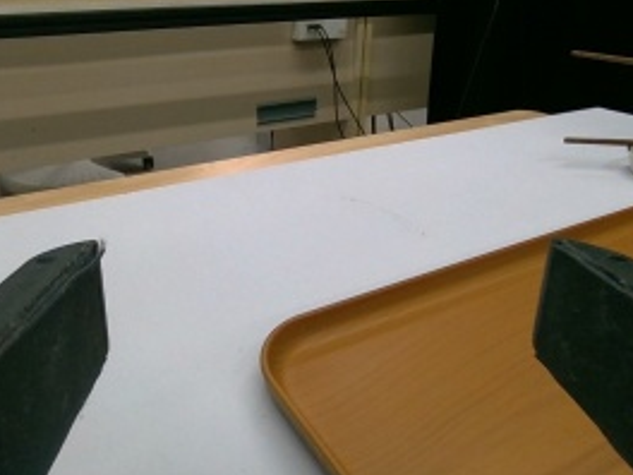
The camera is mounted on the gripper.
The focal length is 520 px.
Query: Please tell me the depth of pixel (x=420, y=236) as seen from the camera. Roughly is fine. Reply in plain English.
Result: 348 millimetres from the camera.
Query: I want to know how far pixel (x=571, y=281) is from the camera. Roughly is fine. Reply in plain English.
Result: Close to 96 millimetres.
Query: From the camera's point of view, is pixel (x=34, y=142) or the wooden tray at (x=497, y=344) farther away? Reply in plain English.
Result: Pixel (x=34, y=142).
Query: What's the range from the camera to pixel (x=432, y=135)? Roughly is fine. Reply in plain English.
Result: Approximately 607 millimetres.
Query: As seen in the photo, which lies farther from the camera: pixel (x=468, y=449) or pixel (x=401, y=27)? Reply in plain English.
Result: Pixel (x=401, y=27) lies farther out.
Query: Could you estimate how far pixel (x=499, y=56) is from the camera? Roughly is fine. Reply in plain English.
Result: Its depth is about 1375 millimetres.
